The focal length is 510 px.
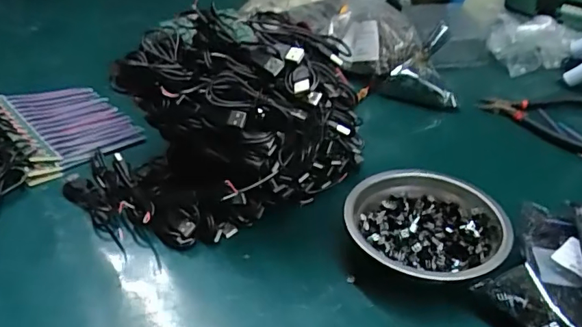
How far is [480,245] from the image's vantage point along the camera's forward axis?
417mm

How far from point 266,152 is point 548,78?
1.775 feet

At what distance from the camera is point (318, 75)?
425 millimetres

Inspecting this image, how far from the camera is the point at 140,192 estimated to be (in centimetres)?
46.1

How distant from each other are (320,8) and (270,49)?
1.827 feet

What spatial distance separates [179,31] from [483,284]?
0.361 metres

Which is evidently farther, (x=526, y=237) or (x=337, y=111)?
(x=337, y=111)

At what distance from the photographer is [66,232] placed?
44.9cm

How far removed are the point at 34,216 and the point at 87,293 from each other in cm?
12.1

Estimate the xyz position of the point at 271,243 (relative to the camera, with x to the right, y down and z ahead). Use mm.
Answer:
(-17, 70, 447)

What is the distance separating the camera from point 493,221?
43.1 centimetres

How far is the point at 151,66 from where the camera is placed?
0.453 metres

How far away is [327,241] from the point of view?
44.7 centimetres

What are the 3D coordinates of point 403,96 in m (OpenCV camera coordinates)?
(0.147, -0.087, 0.670)

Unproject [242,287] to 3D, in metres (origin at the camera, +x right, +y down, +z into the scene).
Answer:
(-0.038, 0.098, 0.404)

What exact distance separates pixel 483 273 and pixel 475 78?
46.8cm

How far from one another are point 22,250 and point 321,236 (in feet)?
0.838

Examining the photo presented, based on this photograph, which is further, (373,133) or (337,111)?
(373,133)

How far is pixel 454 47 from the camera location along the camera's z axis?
76.5cm

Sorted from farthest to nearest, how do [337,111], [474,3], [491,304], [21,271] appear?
[474,3], [337,111], [21,271], [491,304]

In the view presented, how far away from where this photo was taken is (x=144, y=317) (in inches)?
14.59

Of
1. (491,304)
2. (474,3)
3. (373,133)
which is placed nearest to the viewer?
(491,304)

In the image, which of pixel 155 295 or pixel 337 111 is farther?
pixel 337 111
